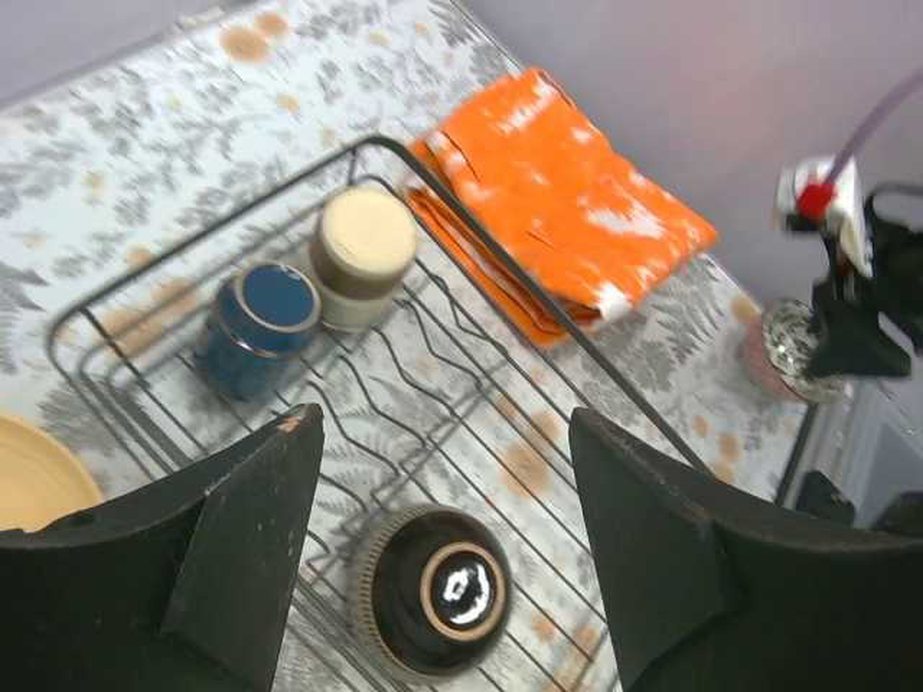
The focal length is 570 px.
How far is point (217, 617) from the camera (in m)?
0.09
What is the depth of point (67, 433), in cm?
35.2
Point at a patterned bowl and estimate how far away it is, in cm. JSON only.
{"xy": [789, 339], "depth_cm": 62.9}
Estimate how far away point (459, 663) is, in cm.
32.7
